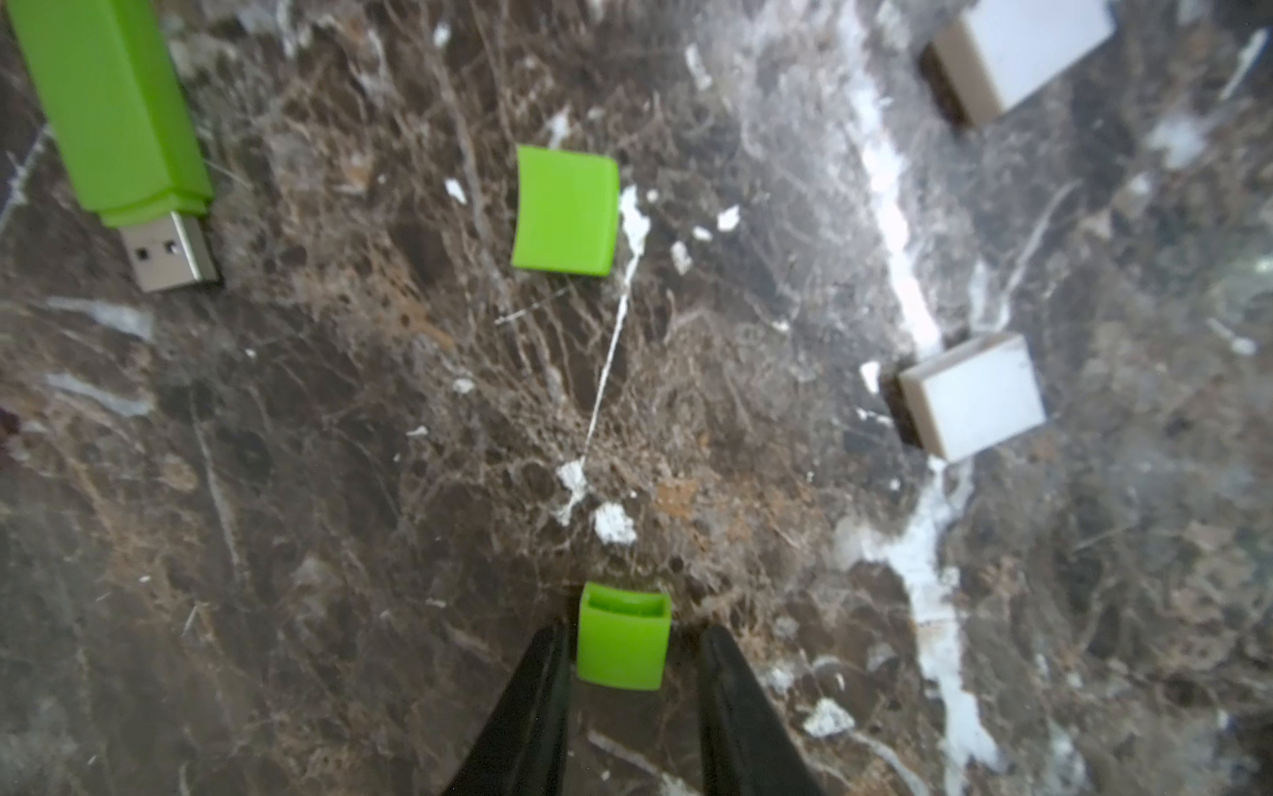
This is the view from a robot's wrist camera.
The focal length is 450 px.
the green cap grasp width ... 1.8 centimetres
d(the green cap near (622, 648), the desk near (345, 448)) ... 7.0 centimetres
